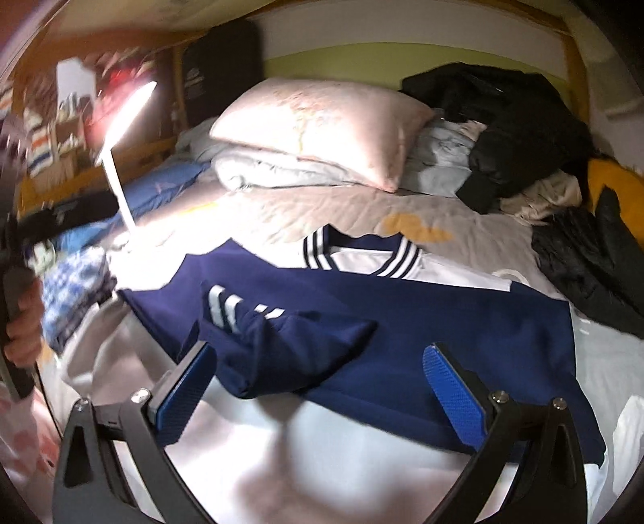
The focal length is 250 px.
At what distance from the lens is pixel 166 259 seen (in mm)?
415

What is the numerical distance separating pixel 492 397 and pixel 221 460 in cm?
18.4

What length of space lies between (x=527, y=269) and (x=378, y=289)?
0.269 metres

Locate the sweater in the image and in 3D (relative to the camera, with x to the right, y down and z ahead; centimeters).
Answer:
(442, 314), at (12.9, 4.4, 23.4)

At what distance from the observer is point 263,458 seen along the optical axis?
137mm

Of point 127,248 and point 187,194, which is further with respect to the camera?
point 187,194

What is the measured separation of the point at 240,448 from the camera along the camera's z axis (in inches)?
5.68

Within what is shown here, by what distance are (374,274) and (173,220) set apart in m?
0.580

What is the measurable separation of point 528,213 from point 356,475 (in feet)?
2.191

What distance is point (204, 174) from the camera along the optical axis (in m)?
0.911

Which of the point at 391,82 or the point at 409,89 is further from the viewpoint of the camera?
the point at 391,82

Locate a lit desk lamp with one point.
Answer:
(120, 133)

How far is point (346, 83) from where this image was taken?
60.1 cm

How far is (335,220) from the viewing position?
0.494 meters

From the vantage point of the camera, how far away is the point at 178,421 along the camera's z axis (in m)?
0.068

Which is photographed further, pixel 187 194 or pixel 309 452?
pixel 187 194

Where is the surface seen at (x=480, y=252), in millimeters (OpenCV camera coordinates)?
(268, -33, 350)

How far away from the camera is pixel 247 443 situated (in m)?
0.147

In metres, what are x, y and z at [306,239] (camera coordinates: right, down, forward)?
(-0.022, -0.053, 0.394)
